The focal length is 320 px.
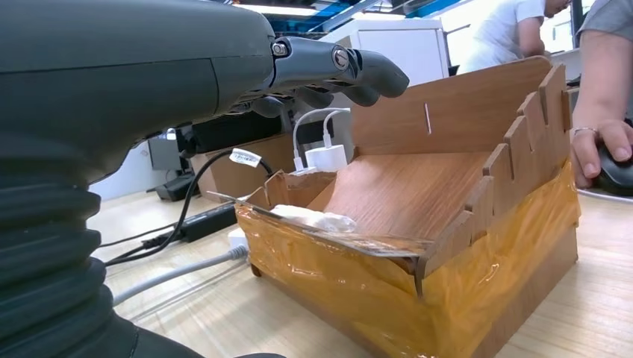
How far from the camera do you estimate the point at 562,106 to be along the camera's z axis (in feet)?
0.66

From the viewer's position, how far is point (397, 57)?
1.539ft

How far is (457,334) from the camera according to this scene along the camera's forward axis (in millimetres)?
135

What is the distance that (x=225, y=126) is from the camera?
2.627ft
